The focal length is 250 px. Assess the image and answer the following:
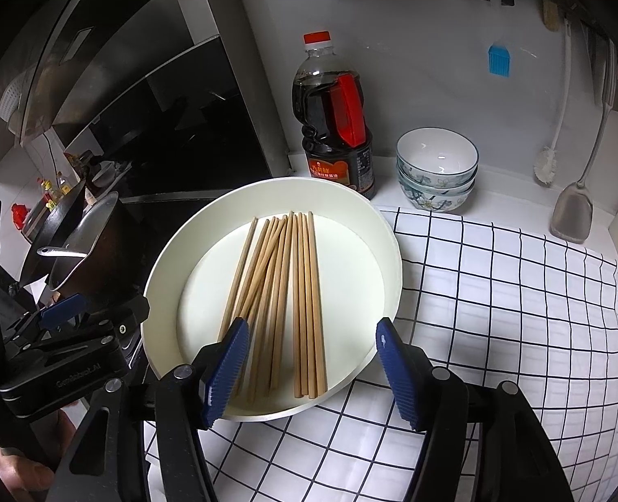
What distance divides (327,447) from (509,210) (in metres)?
0.43

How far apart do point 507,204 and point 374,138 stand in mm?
258

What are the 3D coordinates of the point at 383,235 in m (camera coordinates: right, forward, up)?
(0.075, 0.247, 0.016)

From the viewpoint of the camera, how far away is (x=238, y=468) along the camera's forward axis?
17.9 cm

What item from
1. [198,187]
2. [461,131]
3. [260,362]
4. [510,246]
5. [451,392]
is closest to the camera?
[451,392]

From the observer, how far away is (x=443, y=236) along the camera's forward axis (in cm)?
29.5

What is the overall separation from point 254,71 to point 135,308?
36.5 centimetres

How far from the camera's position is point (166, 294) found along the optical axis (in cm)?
28.8

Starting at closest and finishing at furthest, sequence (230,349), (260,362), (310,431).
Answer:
(230,349)
(310,431)
(260,362)

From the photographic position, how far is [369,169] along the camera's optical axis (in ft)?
1.13

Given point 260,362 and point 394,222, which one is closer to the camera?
point 260,362

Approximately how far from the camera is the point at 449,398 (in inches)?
2.27

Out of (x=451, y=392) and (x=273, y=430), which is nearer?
(x=451, y=392)

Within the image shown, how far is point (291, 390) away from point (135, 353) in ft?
0.85

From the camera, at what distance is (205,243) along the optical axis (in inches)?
13.55

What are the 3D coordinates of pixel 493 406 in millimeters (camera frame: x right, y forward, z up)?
(58, 51, -48)

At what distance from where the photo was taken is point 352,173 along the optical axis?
1.085ft

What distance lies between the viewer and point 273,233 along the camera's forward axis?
0.34 meters

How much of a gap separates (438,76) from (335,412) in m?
0.44

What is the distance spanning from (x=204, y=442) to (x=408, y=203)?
0.42m

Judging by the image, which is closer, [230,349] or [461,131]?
[230,349]

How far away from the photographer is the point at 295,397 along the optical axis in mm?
205

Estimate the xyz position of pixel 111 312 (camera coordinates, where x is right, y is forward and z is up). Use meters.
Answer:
(-0.120, 0.114, -0.035)
